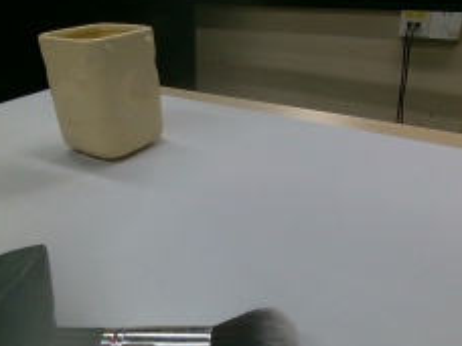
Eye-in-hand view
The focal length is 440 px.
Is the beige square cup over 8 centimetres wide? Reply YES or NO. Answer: YES.
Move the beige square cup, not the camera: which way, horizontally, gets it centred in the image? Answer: right
